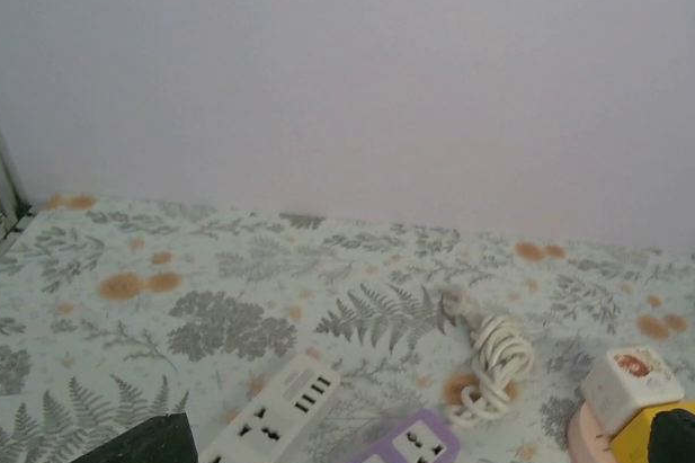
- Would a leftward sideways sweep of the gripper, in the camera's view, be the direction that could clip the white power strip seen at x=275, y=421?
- Yes
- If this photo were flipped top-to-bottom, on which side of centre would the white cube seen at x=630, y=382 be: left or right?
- Right
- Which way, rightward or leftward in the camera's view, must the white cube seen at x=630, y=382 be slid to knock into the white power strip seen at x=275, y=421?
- Leftward
